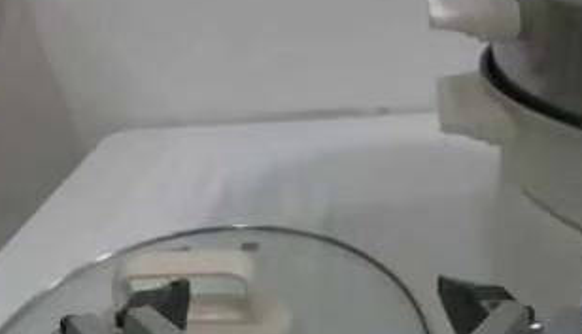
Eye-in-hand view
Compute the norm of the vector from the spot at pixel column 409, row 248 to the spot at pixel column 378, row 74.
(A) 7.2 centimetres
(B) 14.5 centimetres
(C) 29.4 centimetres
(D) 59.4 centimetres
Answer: C
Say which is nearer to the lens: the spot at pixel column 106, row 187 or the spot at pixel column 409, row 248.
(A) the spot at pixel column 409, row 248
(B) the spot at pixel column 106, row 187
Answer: A
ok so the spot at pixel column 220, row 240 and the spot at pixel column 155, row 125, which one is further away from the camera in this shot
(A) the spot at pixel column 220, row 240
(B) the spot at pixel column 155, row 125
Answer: B
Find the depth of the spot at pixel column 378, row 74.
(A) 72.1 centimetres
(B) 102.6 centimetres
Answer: A
